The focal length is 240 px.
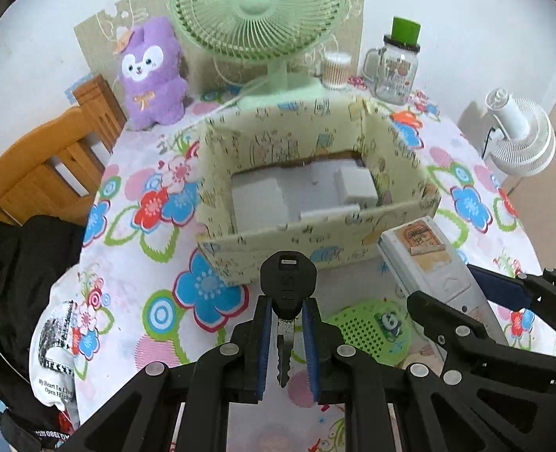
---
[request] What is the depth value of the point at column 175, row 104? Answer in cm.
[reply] 38.7 cm
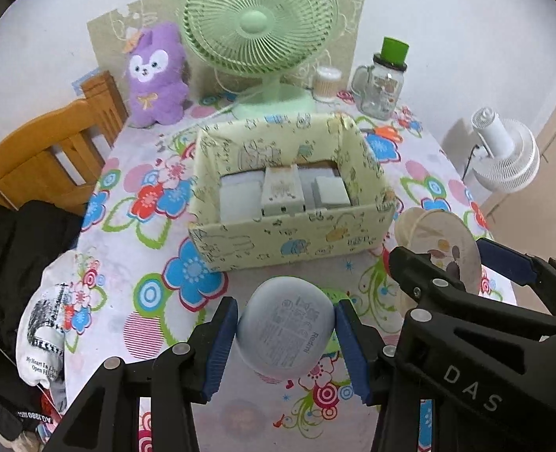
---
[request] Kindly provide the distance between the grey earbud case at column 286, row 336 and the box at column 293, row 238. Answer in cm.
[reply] 12.8 cm
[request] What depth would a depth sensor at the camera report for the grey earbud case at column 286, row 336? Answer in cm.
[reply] 10.4 cm
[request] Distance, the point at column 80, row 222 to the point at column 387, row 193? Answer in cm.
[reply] 94.4 cm
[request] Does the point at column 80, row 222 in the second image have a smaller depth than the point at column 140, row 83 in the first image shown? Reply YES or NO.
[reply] NO
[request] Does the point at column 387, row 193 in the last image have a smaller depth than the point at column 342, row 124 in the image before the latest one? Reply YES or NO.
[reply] YES
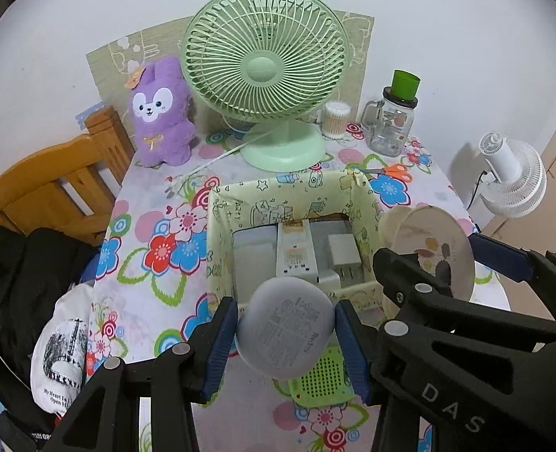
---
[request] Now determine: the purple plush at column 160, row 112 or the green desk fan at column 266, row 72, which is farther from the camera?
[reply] the purple plush
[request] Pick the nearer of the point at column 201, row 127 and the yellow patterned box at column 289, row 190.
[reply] the yellow patterned box at column 289, row 190
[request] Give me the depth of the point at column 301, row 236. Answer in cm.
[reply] 30.5 cm
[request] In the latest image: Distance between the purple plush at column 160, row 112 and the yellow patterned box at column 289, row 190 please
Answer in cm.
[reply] 30.1 cm
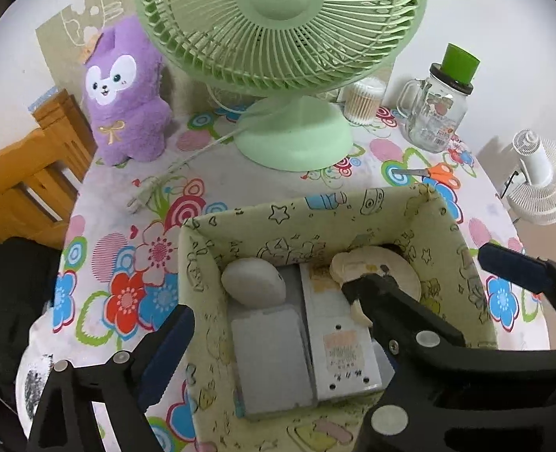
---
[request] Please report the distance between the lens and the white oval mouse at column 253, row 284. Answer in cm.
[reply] 17.4 cm
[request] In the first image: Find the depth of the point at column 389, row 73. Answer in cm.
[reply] 35.4 cm
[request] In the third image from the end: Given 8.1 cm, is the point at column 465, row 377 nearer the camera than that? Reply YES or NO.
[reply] YES
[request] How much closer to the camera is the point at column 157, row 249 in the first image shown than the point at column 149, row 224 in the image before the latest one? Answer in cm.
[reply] 10.9 cm
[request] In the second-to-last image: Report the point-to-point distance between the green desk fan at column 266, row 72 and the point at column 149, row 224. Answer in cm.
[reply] 30.4 cm
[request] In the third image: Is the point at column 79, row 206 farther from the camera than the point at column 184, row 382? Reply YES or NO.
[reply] YES
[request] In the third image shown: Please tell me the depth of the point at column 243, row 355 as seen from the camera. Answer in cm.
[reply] 10.2 cm
